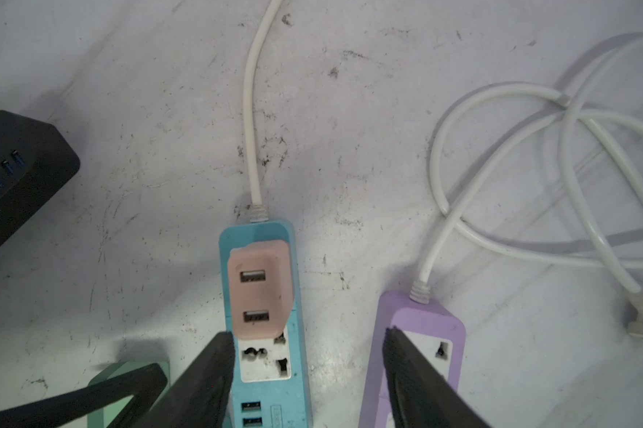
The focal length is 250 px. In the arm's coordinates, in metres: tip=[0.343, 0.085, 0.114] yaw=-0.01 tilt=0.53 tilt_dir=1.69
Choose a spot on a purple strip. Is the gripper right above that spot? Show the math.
Purple strip: at (419, 327)
Spot straight below the gripper: (312, 278)
Error right in the image ~ 0.070 m
Error up in the image ~ -0.022 m
Image right, in the arm's axes = (cos(yaw), sin(yaw)) = (cos(-0.01), sin(-0.01)) = (1.000, -0.010)
Image up, in the arm's axes = (-sin(yaw), cos(yaw)) = (0.010, 1.000)
Move = error right * image right + error up * image up = 0.070 * (1.000, -0.010) + (-0.022) * (0.010, 1.000) = (0.070, -0.023) m
Goal = tip + move = (0.343, 0.085) + (0.070, -0.023) = (0.413, 0.062) m
Length of the move = sqrt(0.070**2 + (-0.023)**2) = 0.074 m
Lined up (within 0.02 m)? 0.074 >= 0.02, so no
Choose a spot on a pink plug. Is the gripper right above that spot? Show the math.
Pink plug: at (258, 290)
Spot straight below the gripper: (312, 278)
Error right in the image ~ -0.023 m
Error up in the image ~ 0.013 m, ignoring height (the point only appears below the landing spot because of the viewpoint)
Image right, in the arm's axes = (cos(yaw), sin(yaw)) = (cos(-0.01), sin(-0.01)) = (1.000, -0.010)
Image up, in the arm's axes = (-sin(yaw), cos(yaw)) = (0.010, 1.000)
Move = error right * image right + error up * image up = -0.023 * (1.000, -0.010) + 0.013 * (0.010, 1.000) = (-0.023, 0.013) m
Goal = tip + move = (0.343, 0.085) + (-0.023, 0.013) = (0.320, 0.098) m
Length of the move = sqrt((-0.023)**2 + 0.013**2) = 0.026 m
Lined up (within 0.02 m)? 0.026 >= 0.02, so no
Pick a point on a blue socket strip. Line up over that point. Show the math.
Blue socket strip: at (269, 372)
Spot straight below the gripper: (312, 278)
Error right in the image ~ -0.028 m
Error up in the image ~ -0.050 m
Image right, in the arm's axes = (cos(yaw), sin(yaw)) = (cos(-0.01), sin(-0.01)) = (1.000, -0.010)
Image up, in the arm's axes = (-sin(yaw), cos(yaw)) = (0.010, 1.000)
Move = error right * image right + error up * image up = -0.028 * (1.000, -0.010) + (-0.050) * (0.010, 1.000) = (-0.029, -0.050) m
Goal = tip + move = (0.343, 0.085) + (-0.029, -0.050) = (0.314, 0.035) m
Length of the move = sqrt((-0.029)**2 + (-0.050)**2) = 0.058 m
Already lined up (within 0.02 m)? 0.058 >= 0.02, so no
